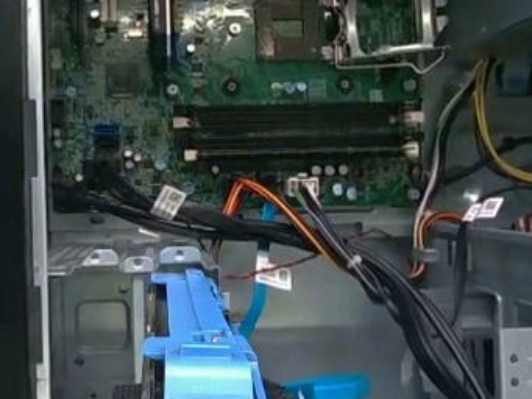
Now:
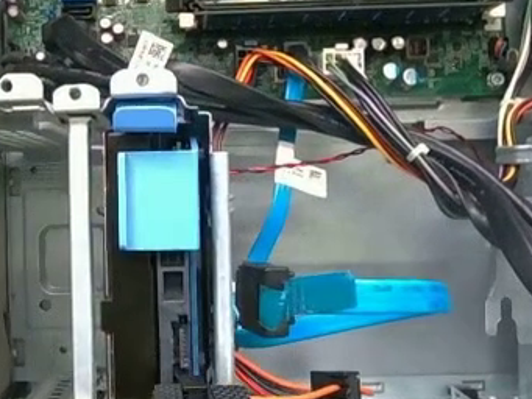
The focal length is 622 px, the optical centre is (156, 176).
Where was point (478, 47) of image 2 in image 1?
[401, 169]
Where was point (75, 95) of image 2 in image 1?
[138, 263]
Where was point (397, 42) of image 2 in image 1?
[342, 169]
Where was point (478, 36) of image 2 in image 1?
[401, 161]
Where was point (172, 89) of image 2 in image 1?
[197, 259]
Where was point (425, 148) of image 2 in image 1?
[358, 259]
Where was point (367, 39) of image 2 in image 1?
[321, 166]
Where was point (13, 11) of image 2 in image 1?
[58, 143]
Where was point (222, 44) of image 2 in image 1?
[215, 169]
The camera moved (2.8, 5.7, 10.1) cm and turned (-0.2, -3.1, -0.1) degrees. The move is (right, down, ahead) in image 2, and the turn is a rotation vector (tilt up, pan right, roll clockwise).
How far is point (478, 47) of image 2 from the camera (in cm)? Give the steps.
Match in image 1: (401, 169)
Lens distortion: small
With the camera's turn undone = (401, 169) rotated by (0.2, 3.1, 0.1) degrees = (441, 167)
Disparity in y = 167 − 47 = 120 px
Pixels from centre = 167 − 176 = -9 px
Depth = (focal length × move down − pixels from centre × move ahead) ÷ disparity = (622 × 5.7 − (-9) × 10.1) ÷ 120 = (3545.4 − (-90.9)) ÷ 120 = 3636.3 ÷ 120 = 30.3 cm
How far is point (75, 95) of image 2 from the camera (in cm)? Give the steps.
Match in image 1: (138, 263)
Lens distortion: small
With the camera's turn undone = (138, 263) rotated by (0.2, 3.1, 0.1) degrees = (172, 261)
Disparity in y = 261 − 95 = 166 px
Pixels from centre = 261 − 176 = 85 px
Depth = (focal length × move down − pixels from centre × move ahead) ÷ disparity = (622 × 5.7 − 85 × 10.1) ÷ 166 = (3545.4 − 858.5) ÷ 166 = 2686.9 ÷ 166 = 16.2 cm
